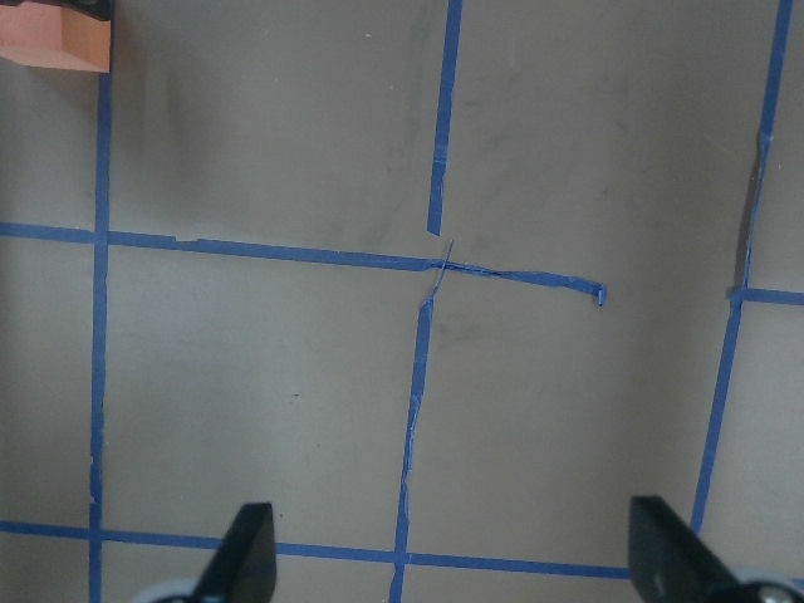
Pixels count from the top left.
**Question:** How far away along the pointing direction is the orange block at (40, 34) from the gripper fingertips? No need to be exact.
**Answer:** 8 in

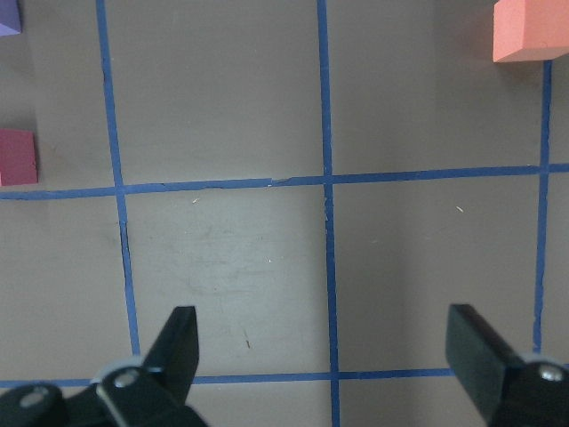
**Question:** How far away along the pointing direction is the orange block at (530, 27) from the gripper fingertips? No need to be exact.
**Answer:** 11 in

